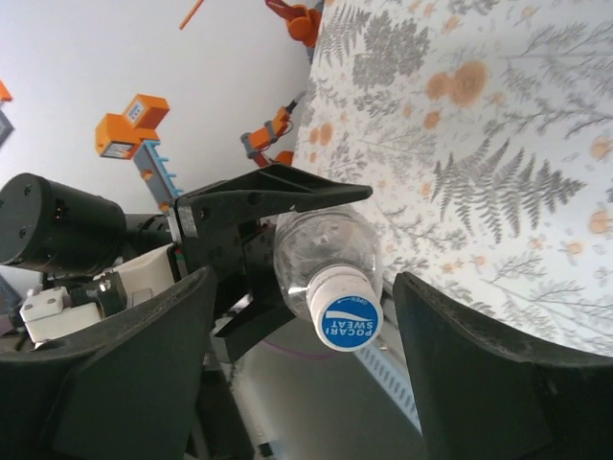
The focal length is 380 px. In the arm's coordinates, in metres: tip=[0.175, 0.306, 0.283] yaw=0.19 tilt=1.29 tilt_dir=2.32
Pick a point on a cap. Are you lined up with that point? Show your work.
Cap: at (343, 304)
Spot straight below the gripper: (350, 275)
Gap right in the picture ≈ 0.002 m
Gap up in the picture ≈ -0.012 m
Picture right, in the arm's axes = (cos(yaw), sin(yaw)) = (cos(0.19), sin(0.19)) = (0.982, 0.189)
Picture up, in the arm's axes = (-sin(yaw), cos(yaw)) = (-0.189, 0.982)
Move = gap right · picture right + gap up · picture up = 0.002 · (0.982, 0.189) + (-0.012) · (-0.189, 0.982) = (0.004, -0.011) m
Target = tip + move = (0.175, 0.306) + (0.004, -0.011) = (0.179, 0.295) m
Distance to move = √(0.004² + (-0.011)²) = 0.012 m
Lined up (within 0.02 m)? 0.012 < 0.02, so yes
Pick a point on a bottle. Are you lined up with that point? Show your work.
Bottle: at (329, 273)
Spot straight below the gripper: (350, 275)
Gap right in the picture ≈ -0.016 m
Gap up in the picture ≈ 0.000 m
Picture right, in the arm's axes = (cos(yaw), sin(yaw)) = (cos(0.19), sin(0.19)) = (0.982, 0.189)
Picture up, in the arm's axes = (-sin(yaw), cos(yaw)) = (-0.189, 0.982)
Move = gap right · picture right + gap up · picture up = -0.016 · (0.982, 0.189) + 0.000 · (-0.189, 0.982) = (-0.016, -0.003) m
Target = tip + move = (0.175, 0.306) + (-0.016, -0.003) = (0.159, 0.303) m
Distance to move = √((-0.016)² + (-0.003)²) = 0.016 m
Lined up (within 0.02 m)? 0.016 < 0.02, so yes
